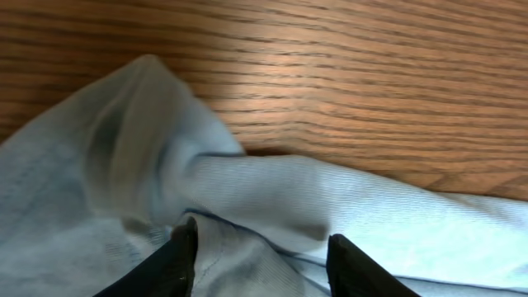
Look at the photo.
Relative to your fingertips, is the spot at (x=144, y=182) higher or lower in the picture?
higher
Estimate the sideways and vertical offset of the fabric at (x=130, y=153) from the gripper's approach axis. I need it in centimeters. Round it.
5 centimeters to the left / 3 centimeters up
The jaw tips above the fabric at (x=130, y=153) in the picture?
no
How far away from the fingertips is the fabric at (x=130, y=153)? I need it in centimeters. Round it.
~6 centimeters
